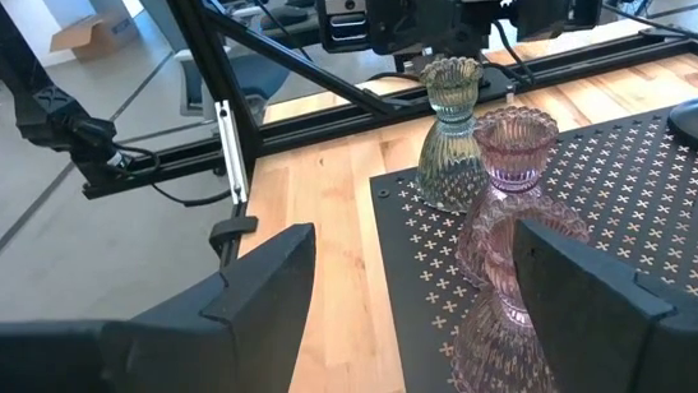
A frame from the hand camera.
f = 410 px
The real width of the cardboard box at (x=97, y=35) is roughly 0.42 m.
